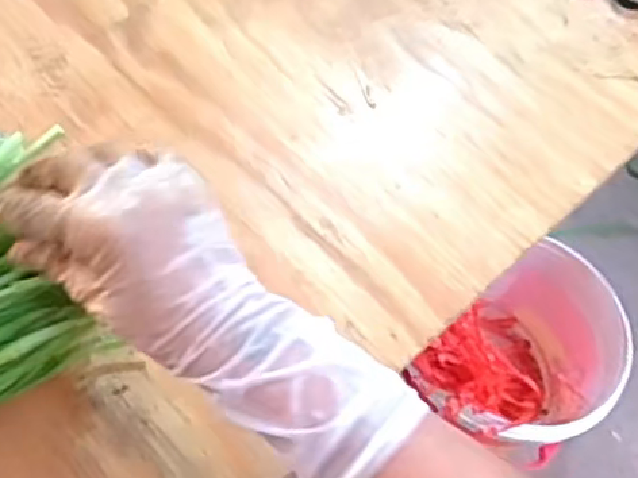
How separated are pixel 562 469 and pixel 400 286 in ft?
1.972

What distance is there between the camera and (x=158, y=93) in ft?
1.682

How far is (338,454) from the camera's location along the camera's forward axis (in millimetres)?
290

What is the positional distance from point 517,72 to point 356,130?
13.0 centimetres

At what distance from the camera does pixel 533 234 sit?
51.0cm

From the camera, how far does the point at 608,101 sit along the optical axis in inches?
22.55

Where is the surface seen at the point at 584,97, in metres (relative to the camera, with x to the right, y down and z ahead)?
(0.178, -0.097, 0.573)

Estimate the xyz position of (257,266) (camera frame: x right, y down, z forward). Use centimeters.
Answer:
(-3.8, 1.7, 46.1)

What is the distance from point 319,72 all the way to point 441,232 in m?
0.144

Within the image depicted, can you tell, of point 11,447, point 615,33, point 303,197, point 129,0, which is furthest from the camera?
point 615,33

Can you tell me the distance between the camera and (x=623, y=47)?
1.985ft

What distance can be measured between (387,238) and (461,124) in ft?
0.355

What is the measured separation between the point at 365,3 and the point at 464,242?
20.2cm

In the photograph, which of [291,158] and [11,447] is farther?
[291,158]

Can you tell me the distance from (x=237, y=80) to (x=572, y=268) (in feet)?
1.757

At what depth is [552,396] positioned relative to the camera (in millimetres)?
1015

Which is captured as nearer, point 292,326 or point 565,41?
point 292,326

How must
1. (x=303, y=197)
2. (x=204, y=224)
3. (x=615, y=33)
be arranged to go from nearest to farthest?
(x=204, y=224)
(x=303, y=197)
(x=615, y=33)

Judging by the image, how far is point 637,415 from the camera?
3.482 feet

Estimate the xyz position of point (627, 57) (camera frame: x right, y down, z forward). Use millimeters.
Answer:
(215, -129, 600)

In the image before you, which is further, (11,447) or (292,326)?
(11,447)

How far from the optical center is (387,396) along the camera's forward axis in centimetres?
30.8

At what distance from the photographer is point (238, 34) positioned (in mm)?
553
